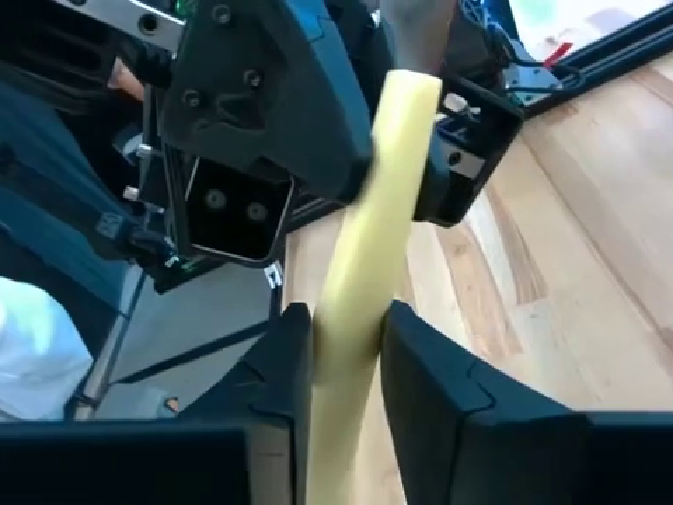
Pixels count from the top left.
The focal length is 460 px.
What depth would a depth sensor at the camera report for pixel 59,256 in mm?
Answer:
About 2442 mm.
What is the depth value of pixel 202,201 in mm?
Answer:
About 179 mm.
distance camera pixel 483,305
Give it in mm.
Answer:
About 474 mm.
